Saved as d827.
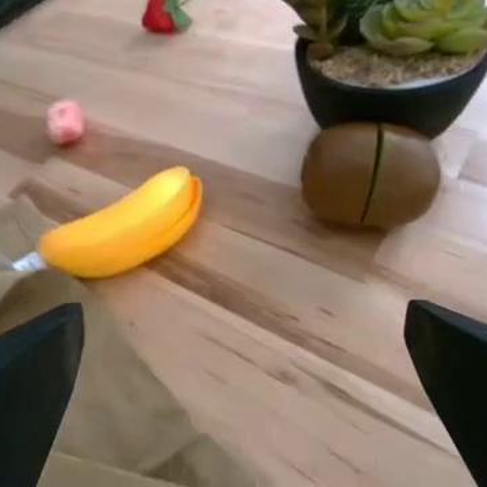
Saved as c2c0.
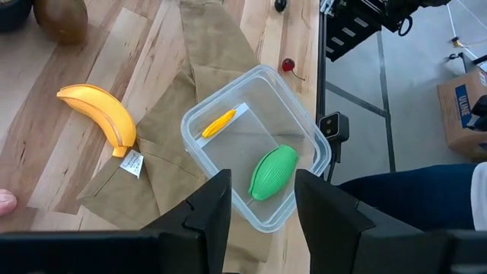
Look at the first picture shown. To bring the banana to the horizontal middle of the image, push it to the right.
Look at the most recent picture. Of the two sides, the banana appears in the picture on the left.
